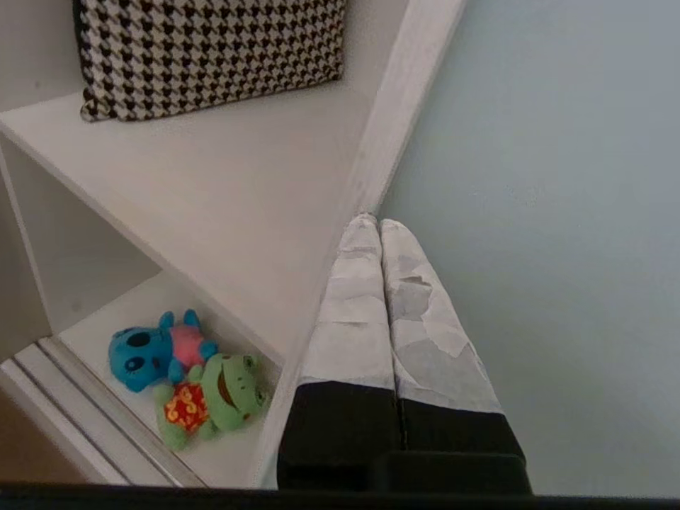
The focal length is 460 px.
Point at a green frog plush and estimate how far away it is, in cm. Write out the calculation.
Location: (204, 406)
Endpoints: (156, 416), (255, 381)
Size in the image = √((255 - 156)² + (416 - 381)²) = 105 px
Physical size ≈ 17.7 cm
Depth = focal length × physical size / size in the image = 460 × 17.7 / 105 = 77.5 cm
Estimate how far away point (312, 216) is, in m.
0.554
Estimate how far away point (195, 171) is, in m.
0.556
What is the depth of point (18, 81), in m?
0.551
